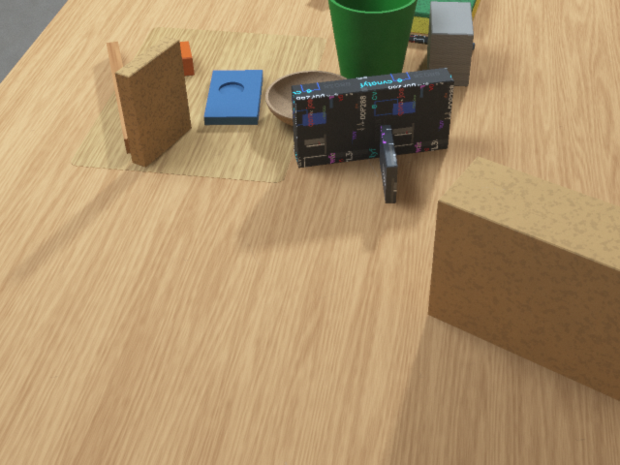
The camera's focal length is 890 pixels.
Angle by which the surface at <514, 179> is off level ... 0 degrees
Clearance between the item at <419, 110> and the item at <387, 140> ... 0.5 centimetres
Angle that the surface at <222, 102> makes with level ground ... 0 degrees
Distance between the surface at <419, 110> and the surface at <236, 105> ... 19.1 centimetres
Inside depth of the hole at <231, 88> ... 0.3 centimetres
